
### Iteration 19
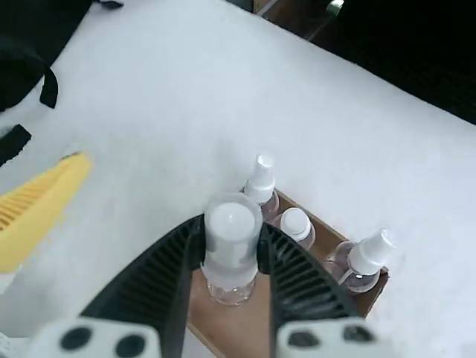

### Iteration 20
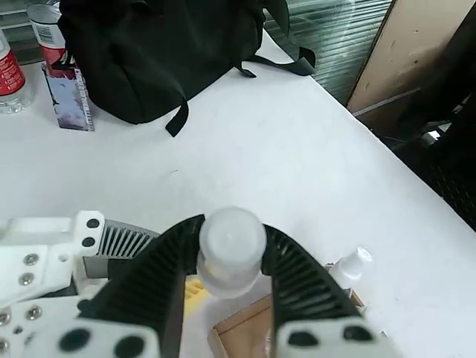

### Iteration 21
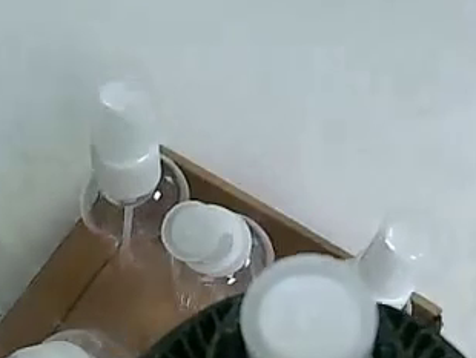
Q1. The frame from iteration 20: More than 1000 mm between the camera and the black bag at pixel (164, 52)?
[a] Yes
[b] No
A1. b

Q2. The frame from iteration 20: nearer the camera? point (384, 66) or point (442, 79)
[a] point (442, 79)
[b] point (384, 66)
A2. b

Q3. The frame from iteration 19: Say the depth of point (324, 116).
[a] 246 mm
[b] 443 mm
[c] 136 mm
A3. b

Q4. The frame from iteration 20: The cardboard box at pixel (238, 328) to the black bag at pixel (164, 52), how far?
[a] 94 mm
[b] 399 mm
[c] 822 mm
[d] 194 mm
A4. b

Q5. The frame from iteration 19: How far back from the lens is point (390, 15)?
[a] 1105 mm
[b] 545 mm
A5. b

